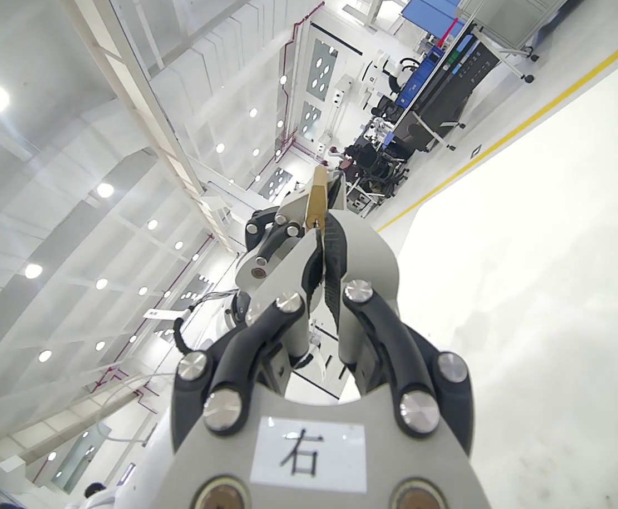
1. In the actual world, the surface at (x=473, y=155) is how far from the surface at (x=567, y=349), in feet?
9.0 feet
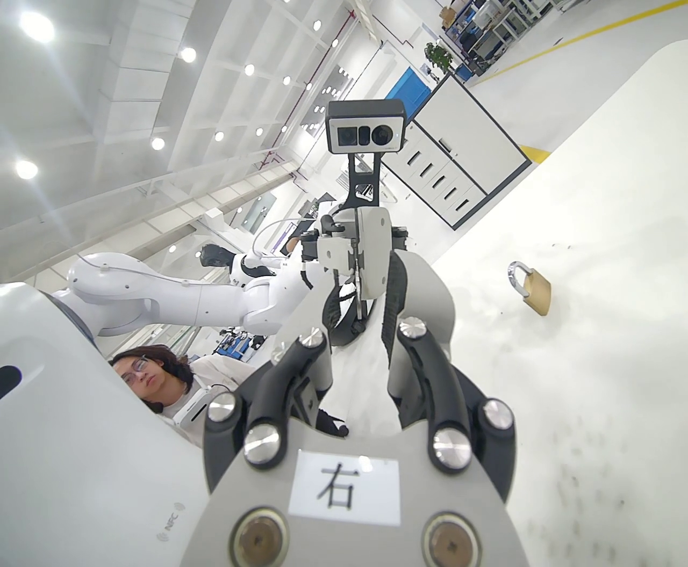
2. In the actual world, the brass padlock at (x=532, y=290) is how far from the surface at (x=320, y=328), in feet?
0.9 feet
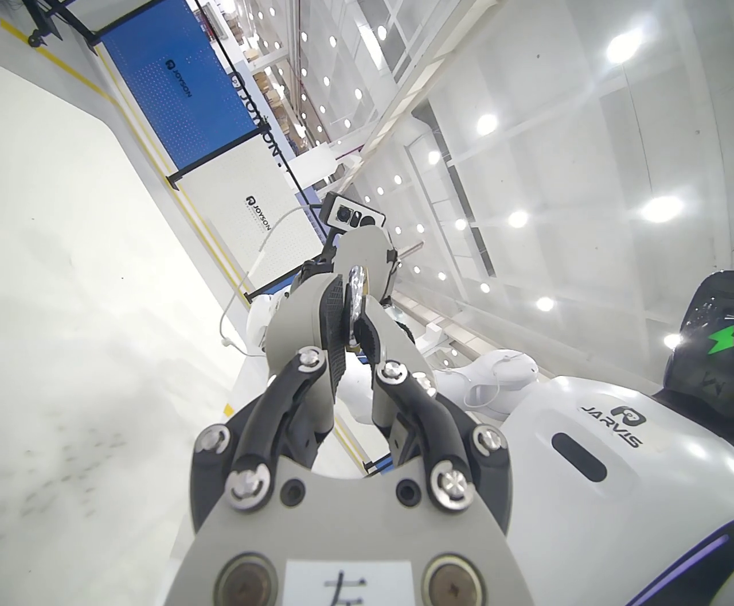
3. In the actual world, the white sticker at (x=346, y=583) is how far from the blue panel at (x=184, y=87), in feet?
11.6 feet
